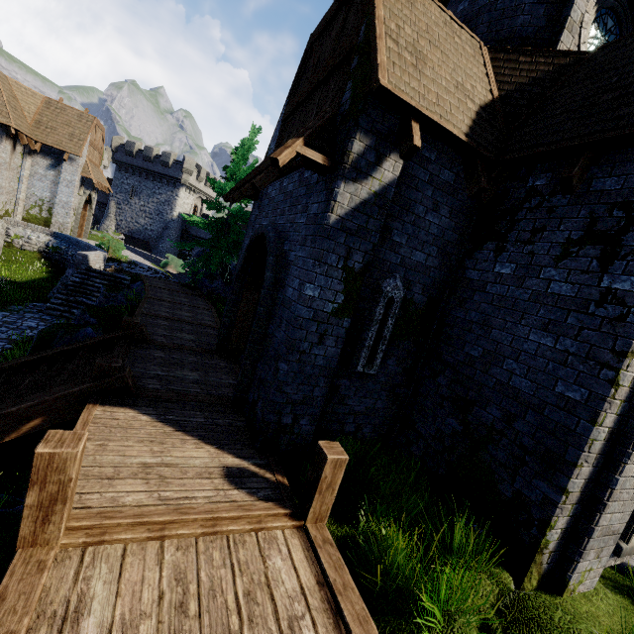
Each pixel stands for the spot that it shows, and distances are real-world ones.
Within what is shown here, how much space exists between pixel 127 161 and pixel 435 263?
4896cm

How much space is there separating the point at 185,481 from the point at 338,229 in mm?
4211

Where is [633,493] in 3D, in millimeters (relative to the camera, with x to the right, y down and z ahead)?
(4364, 2438, 4371)

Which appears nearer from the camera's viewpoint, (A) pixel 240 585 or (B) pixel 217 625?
(B) pixel 217 625

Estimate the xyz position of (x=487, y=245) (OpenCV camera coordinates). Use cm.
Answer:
(312, -131, 579)

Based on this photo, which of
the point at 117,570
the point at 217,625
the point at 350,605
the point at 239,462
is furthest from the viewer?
the point at 239,462

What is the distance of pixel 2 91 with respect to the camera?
60.0 feet

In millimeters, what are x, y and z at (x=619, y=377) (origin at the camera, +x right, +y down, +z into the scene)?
(3671, 739, 3846)

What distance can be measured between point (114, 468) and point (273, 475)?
7.18ft

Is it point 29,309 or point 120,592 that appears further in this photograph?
point 29,309

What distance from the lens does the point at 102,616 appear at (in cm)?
271

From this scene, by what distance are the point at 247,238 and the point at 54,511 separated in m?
8.28

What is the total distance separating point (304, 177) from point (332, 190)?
5.86 feet

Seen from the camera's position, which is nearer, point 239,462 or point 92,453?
point 92,453

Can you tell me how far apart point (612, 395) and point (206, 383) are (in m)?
7.08

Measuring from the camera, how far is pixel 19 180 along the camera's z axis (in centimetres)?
2105

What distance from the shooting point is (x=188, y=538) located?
12.0 ft

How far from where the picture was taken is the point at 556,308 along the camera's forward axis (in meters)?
4.56

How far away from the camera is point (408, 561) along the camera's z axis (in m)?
4.38

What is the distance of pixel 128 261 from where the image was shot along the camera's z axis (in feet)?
74.9

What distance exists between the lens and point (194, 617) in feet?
9.55

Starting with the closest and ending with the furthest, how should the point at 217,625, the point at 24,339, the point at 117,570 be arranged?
the point at 217,625, the point at 117,570, the point at 24,339

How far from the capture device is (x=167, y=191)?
42.2 meters
